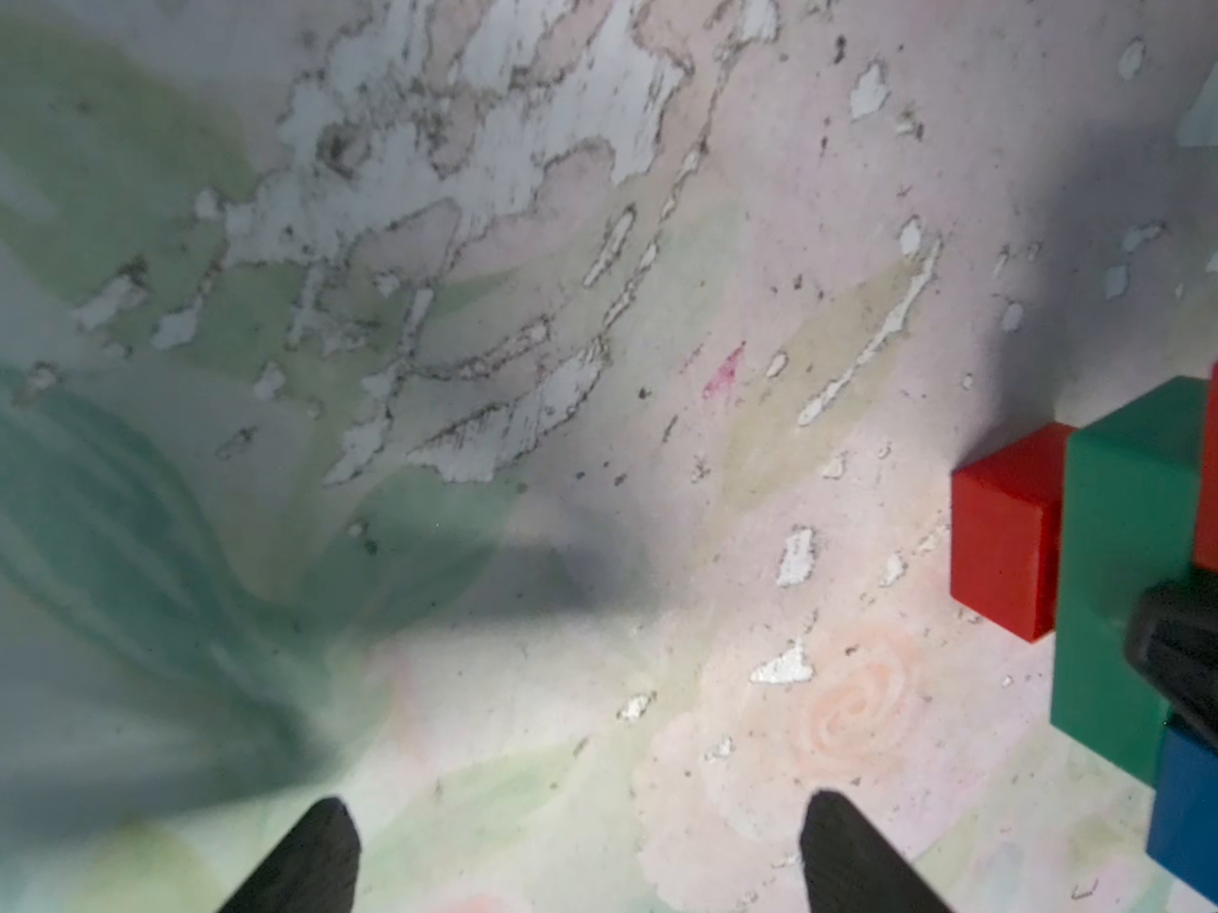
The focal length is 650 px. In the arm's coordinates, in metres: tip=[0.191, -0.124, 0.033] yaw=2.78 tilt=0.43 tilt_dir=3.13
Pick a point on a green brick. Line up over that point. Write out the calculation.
Green brick: at (1133, 457)
Where the gripper would land: (530, 705)
Gap right in the picture ≈ 0.101 m
Gap up in the picture ≈ 0.037 m
Picture right, in the arm's axes = (cos(yaw), sin(yaw)) = (cos(2.78), sin(2.78)) = (-0.935, 0.354)
Picture up, in the arm's axes = (-sin(yaw), cos(yaw)) = (-0.354, -0.935)
Move = gap right * picture right + gap up * picture up = 0.101 * (-0.935, 0.354) + 0.037 * (-0.354, -0.935) = (-0.108, 0.001) m
Target = tip + move = (0.191, -0.124) + (-0.108, 0.001) = (0.083, -0.123) m
Distance to move = sqrt((-0.108)^2 + 0.001^2) = 0.108 m
Lined up before moving (within 0.02 m)? 0.108 >= 0.02, so no
